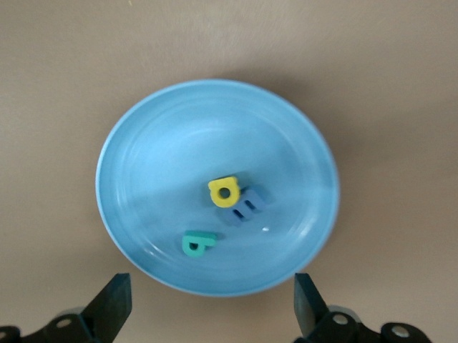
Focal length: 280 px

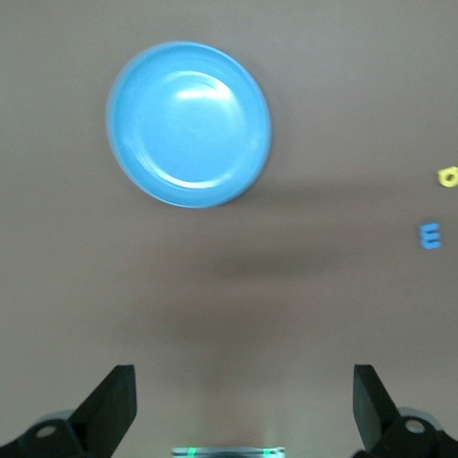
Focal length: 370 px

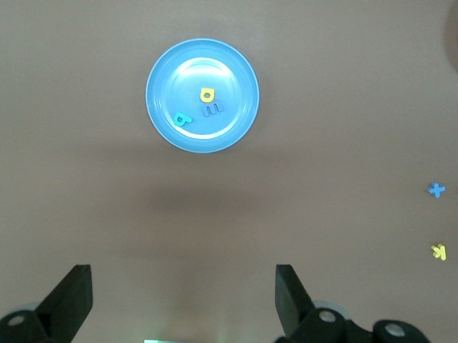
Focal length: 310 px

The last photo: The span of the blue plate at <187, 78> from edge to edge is 19.8 cm.
